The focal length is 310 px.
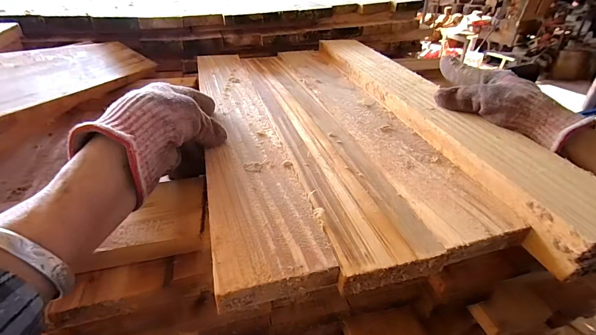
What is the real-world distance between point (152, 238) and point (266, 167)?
0.345 feet

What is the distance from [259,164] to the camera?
0.275 metres

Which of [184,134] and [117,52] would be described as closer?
[184,134]

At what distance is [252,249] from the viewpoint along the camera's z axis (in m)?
0.195

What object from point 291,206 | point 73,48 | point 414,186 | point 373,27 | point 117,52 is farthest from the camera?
point 373,27

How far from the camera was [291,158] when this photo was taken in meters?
0.286

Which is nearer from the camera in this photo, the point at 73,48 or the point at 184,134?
the point at 184,134

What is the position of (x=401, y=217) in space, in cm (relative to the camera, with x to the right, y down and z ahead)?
(7.6, 3.6, 22.6)

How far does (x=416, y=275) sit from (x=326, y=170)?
0.360 feet

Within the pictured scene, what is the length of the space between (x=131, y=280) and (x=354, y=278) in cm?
15.7

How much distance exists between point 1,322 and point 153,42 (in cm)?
53.2

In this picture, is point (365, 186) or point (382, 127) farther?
point (382, 127)

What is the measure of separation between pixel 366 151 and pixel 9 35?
1.771 ft

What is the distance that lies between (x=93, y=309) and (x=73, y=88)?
0.247m

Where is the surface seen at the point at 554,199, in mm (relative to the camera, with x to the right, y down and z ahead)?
(182, 22, 219)

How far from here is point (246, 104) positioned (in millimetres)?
387

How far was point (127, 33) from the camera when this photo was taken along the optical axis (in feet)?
1.866

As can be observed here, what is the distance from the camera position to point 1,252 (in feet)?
0.482

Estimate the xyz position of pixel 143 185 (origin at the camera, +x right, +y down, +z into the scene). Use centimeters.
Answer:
(-10.6, 1.2, 21.2)

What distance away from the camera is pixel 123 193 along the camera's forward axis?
0.205 metres

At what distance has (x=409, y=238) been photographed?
0.686 feet

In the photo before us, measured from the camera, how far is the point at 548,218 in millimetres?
210

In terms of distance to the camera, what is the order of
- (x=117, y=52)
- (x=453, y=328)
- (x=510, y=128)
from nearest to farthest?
(x=510, y=128)
(x=453, y=328)
(x=117, y=52)
